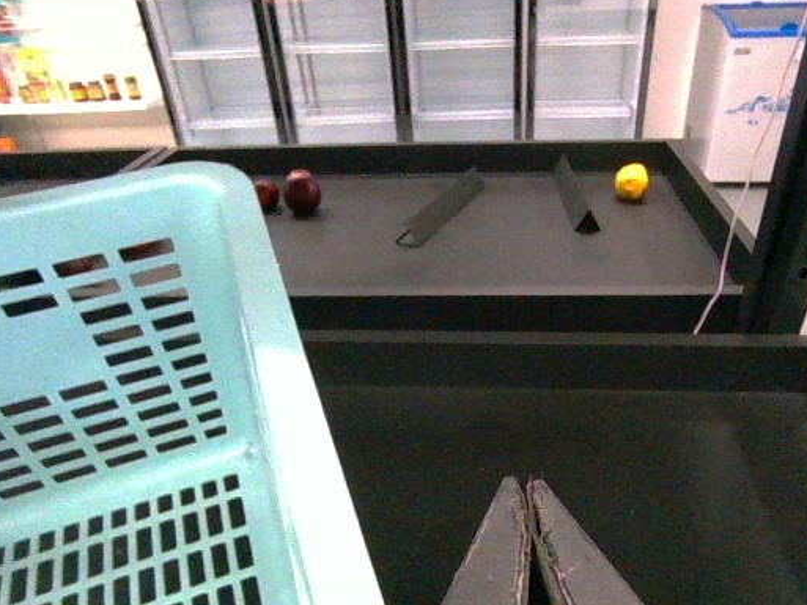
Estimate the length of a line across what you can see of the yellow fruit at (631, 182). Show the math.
Real size ~ 7.8 cm
Edges: (631, 162), (631, 201)
Size in the image = 201 - 162 = 39 px
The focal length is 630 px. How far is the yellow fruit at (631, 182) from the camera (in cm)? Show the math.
Distance = focal length * real size / size in the image = 630 * 7.8 / 39 = 126.0 cm
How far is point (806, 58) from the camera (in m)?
0.60
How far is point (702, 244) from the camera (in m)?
1.07
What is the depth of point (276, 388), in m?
0.20
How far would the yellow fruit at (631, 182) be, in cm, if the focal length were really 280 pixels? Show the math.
Distance = focal length * real size / size in the image = 280 * 7.8 / 39 = 56.0 cm
